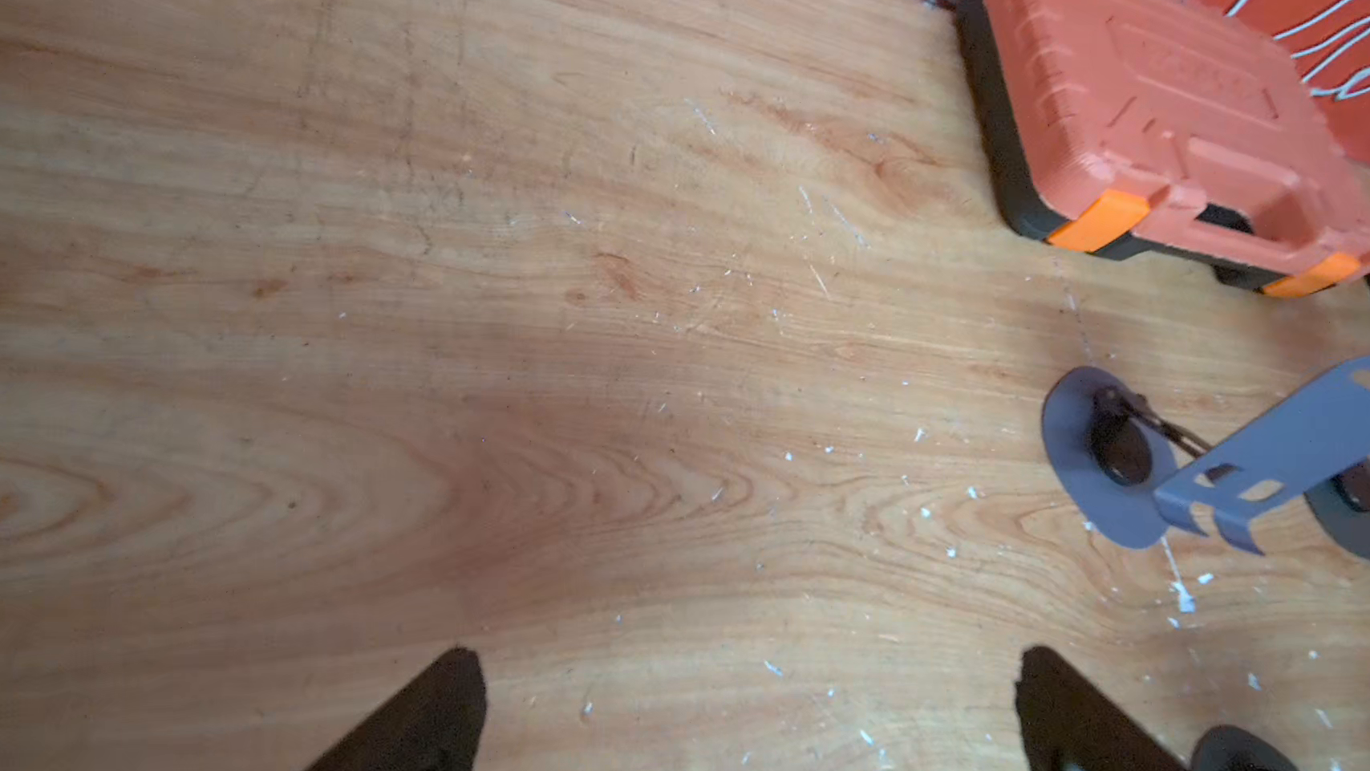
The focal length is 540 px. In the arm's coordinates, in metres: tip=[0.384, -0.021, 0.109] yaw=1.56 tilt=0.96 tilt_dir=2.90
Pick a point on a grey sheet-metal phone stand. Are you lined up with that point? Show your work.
Grey sheet-metal phone stand: pixel (1312, 439)
Where the gripper would land if it went straight down: (657, 665)
Offset right in the picture ≈ 0.226 m
Offset up in the picture ≈ 0.068 m
Picture right, in the arm's axes = (cos(yaw), sin(yaw)) = (cos(1.56), sin(1.56)) = (0.011, 1.000)
Picture up, in the arm's axes = (-sin(yaw), cos(yaw)) = (-1.000, 0.011)
Move = offset right × picture right + offset up × picture up = 0.226 × (0.011, 1.000) + 0.068 × (-1.000, 0.011) = (-0.066, 0.227) m
Target = tip + move = (0.384, -0.021) + (-0.066, 0.227) = (0.318, 0.206) m
Length of the move = √((-0.066)² + 0.227²) = 0.236 m
Lined up (within 0.02 m)? 0.236 ≥ 0.02, so no
